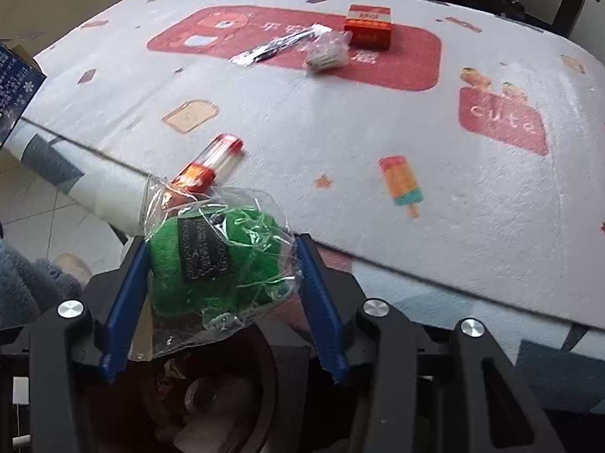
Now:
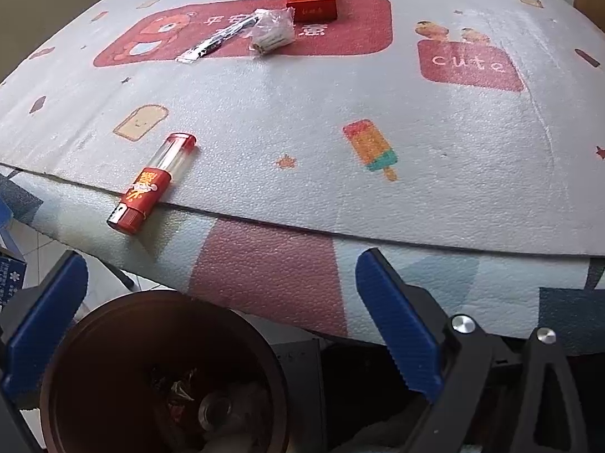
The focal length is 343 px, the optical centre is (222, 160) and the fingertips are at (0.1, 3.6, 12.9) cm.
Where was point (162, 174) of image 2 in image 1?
[208, 171]
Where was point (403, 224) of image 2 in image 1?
[415, 258]
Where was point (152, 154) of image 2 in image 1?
[200, 149]
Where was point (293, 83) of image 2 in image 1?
[339, 106]
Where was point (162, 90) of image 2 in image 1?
[214, 88]
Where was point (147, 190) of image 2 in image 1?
[193, 184]
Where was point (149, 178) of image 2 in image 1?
[195, 173]
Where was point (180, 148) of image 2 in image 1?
[227, 150]
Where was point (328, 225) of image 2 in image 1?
[350, 247]
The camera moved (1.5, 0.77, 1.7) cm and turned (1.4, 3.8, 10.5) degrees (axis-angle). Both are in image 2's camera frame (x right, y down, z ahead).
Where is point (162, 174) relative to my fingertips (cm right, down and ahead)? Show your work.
In image 1: (208, 171)
Lens distortion: small
With the camera's turn undone = (208, 171) rotated by (-1.4, -3.8, -10.5) degrees = (188, 184)
Disparity in x = 188 - 162 = 26 px
Pixels from centre = 188 - 222 = -34 px
Depth = (focal length * move right - pixels from centre * move ahead) / disparity = (343 * 1.5 - (-34) * 1.7) / 26 = (514.5 - (-57.8)) / 26 = 572.3 / 26 = 22.0 cm
Right of the camera = (x - centre x) * depth / focal length = (162 - 222) * 22.0 / 343 = -3.8 cm
Down from the camera = (y - centre y) * depth / focal length = (174 - 160) * 22.0 / 343 = 0.9 cm
From the fingertips = (right, down, depth) - fingertips = (-3.8, 0.9, 22.0) - (0.1, 3.6, 12.9) = (-3.9, -2.7, 9.1) cm
Would closing now pinch that exact spot? no
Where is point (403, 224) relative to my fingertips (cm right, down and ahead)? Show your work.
In image 1: (415, 258)
Lens distortion: too large to triangulate
Depth by eye ~ 15.2 cm
Right of the camera ~ 9.0 cm
Down from the camera ~ 3.2 cm
From the fingertips = (right, down, depth) - fingertips = (9.0, 3.2, 15.2) - (0.1, 3.6, 12.9) = (8.9, -0.4, 2.3) cm
Would closing now pinch that exact spot? no
